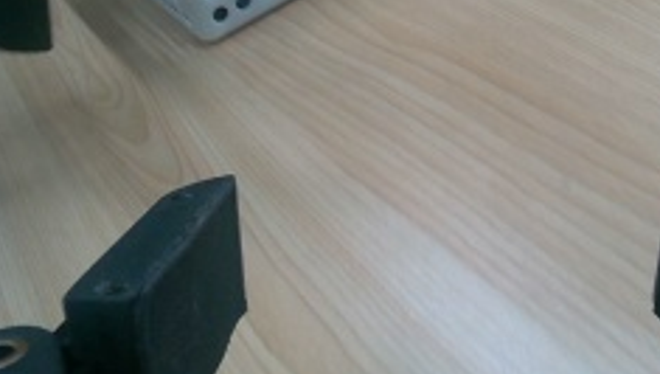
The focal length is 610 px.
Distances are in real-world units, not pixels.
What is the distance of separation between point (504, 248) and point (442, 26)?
0.455ft

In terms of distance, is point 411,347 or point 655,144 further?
point 655,144

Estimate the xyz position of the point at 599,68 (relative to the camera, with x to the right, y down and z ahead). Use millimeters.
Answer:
(116, -51, 249)

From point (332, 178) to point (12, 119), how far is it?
0.192 m

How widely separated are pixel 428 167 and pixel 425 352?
7.8 centimetres

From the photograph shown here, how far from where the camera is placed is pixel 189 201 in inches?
3.67

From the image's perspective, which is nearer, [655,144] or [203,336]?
[203,336]

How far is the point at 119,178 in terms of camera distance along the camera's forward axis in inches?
11.05

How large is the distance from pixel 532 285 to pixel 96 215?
180 millimetres

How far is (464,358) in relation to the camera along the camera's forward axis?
181 millimetres

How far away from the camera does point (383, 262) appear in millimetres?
212

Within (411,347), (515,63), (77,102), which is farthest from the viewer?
(77,102)

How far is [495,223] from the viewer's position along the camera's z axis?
21.1 centimetres

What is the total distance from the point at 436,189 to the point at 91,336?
6.78 inches

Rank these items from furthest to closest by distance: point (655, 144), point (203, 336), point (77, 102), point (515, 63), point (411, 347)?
point (77, 102) > point (515, 63) > point (655, 144) > point (411, 347) > point (203, 336)

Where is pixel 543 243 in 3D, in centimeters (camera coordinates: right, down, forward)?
(7.2, 1.9, 20.0)

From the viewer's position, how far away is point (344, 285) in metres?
0.210

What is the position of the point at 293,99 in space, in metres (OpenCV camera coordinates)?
(-0.016, -0.041, 0.288)

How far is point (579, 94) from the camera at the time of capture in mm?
242

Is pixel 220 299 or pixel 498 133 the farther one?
pixel 498 133

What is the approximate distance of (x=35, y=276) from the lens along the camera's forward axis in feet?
0.826

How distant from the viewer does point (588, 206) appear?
0.673 ft
